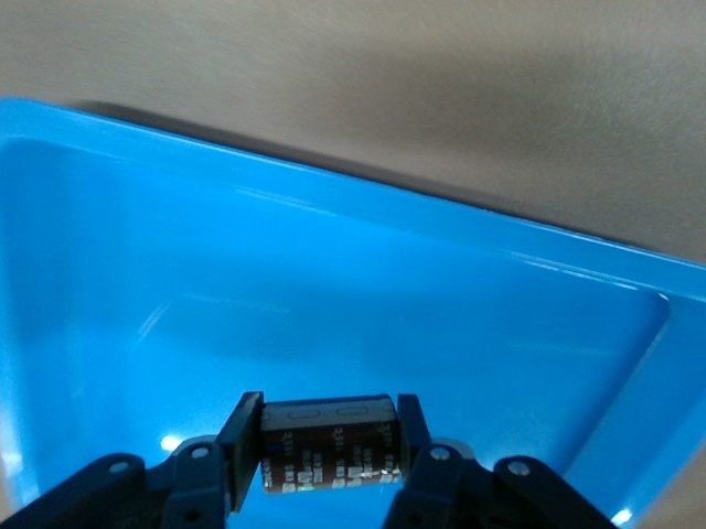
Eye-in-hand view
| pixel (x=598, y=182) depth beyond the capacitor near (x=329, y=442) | 37 millimetres |
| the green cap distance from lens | No green cap in view |
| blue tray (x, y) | (x=332, y=277) |
